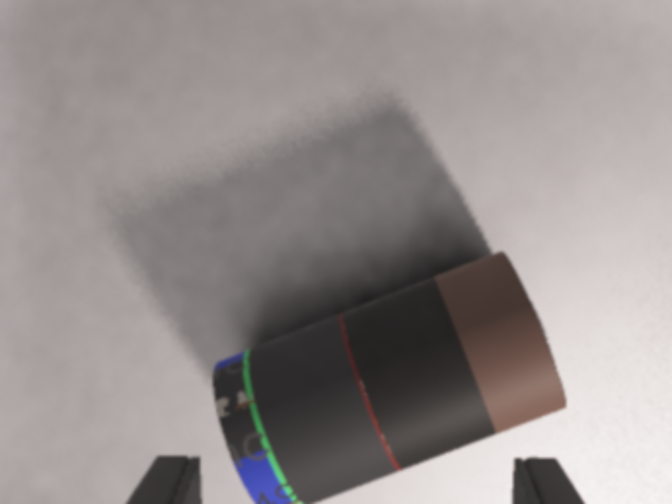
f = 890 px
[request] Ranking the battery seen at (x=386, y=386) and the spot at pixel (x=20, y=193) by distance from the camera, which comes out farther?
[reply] spot at pixel (x=20, y=193)
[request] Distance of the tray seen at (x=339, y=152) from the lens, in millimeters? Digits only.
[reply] 182
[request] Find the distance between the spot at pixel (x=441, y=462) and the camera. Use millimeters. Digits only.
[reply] 196
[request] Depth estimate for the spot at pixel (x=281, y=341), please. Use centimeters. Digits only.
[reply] 17.2
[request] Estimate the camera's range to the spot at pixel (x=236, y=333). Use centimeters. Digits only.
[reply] 19.0
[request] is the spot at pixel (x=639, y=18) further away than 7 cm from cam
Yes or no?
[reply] yes
